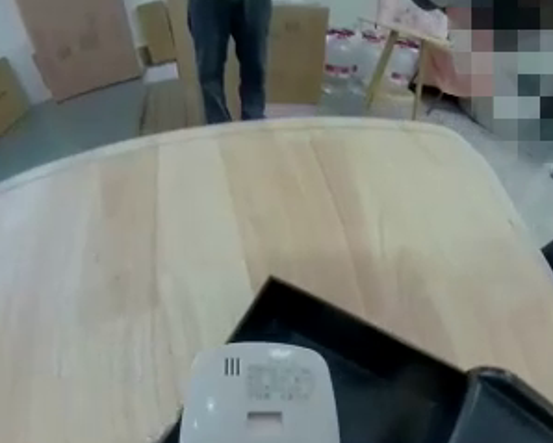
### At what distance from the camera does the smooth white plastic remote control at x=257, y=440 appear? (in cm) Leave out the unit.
8.4

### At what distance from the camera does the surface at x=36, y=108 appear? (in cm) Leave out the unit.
184.1

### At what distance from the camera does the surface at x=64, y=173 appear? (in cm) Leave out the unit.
33.7

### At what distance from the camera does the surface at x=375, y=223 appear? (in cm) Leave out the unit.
28.6

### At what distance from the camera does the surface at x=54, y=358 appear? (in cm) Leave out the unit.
16.8

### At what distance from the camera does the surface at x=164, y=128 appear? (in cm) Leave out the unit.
155.7

